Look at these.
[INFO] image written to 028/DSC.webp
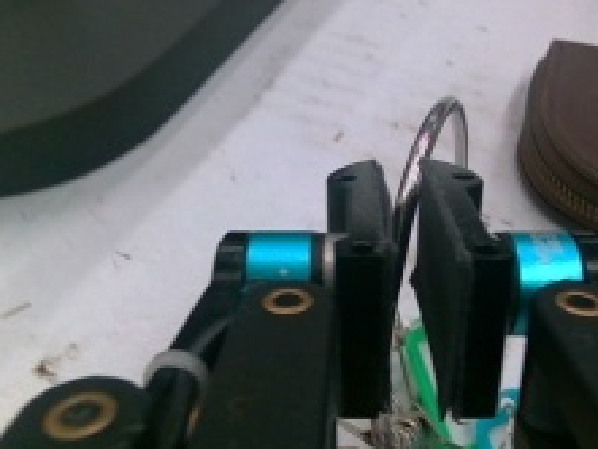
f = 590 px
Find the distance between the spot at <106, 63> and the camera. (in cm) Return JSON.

{"value_cm": 25.0}

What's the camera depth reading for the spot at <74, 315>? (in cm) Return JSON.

{"value_cm": 18.4}

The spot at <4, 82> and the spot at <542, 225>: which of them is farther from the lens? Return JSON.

{"value": "spot at <4, 82>"}

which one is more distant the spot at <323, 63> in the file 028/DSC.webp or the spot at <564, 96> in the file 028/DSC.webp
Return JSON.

{"value": "spot at <323, 63> in the file 028/DSC.webp"}

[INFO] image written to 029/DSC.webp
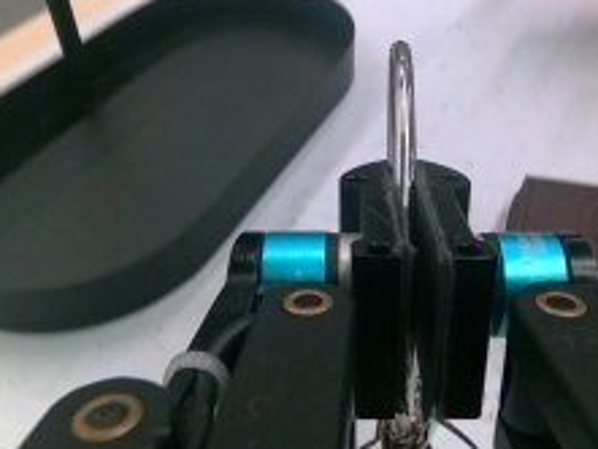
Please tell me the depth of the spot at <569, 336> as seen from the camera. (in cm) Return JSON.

{"value_cm": 6.5}

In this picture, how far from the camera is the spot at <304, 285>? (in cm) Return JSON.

{"value_cm": 7.9}

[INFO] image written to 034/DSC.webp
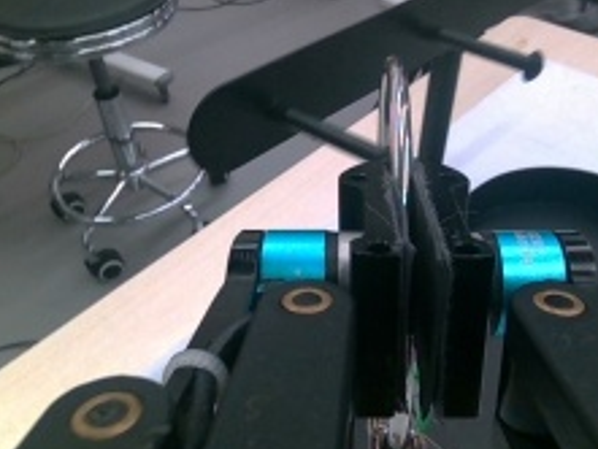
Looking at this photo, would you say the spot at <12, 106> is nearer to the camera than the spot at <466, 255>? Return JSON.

{"value": false}

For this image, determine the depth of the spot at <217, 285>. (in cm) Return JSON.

{"value_cm": 37.0}

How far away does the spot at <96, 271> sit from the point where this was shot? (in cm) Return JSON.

{"value_cm": 117.3}

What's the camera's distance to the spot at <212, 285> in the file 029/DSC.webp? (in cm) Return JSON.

{"value_cm": 27.2}

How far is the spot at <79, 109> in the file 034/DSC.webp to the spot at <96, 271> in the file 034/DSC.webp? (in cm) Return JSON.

{"value_cm": 64.6}

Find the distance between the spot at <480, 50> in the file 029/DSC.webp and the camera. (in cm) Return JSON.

{"value_cm": 40.6}

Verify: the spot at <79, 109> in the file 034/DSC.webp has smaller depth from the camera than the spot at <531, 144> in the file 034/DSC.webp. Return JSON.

{"value": false}

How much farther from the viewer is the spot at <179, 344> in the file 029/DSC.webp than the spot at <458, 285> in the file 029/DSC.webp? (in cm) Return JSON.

{"value_cm": 17.3}

